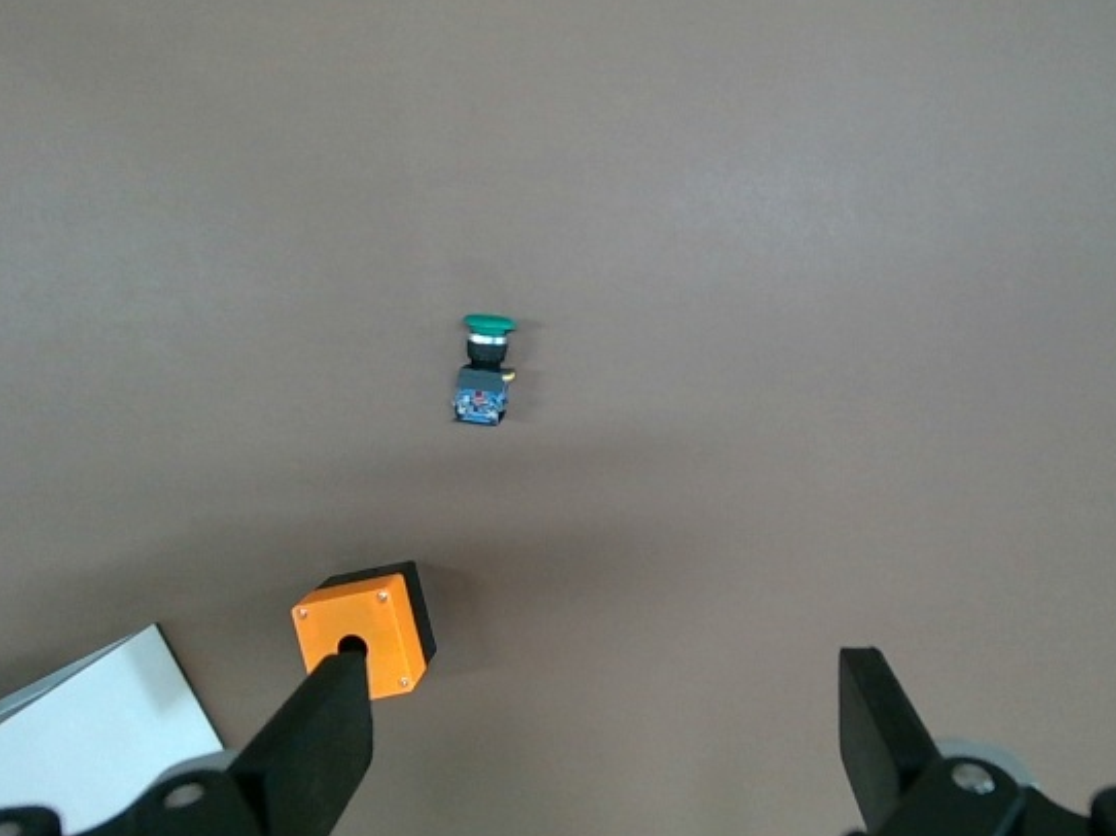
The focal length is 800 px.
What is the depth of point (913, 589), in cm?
62.2
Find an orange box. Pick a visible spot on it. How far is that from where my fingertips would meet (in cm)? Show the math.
Where the fingertips would meet: at (604, 664), depth ≈ 16.4 cm
Orange box: at (371, 612), depth ≈ 55.7 cm
Forward = object depth - fingertip depth = 55.7 - 16.4 = 39.3 cm
Right of the fingertips ≈ -19.0 cm
Down from the fingertips ≈ 10.8 cm
Distance = √(forward² + right² + down²) = √(39.3² + (-19.0)² + 10.8²) = 45.0 cm
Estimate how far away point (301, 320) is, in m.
0.60
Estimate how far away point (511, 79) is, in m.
0.58
